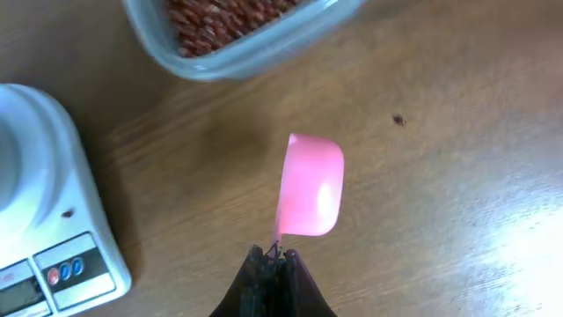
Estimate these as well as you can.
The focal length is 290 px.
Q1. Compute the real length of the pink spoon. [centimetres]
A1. 4.2 cm

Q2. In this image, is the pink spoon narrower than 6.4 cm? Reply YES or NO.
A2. YES

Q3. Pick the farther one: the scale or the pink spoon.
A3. the scale

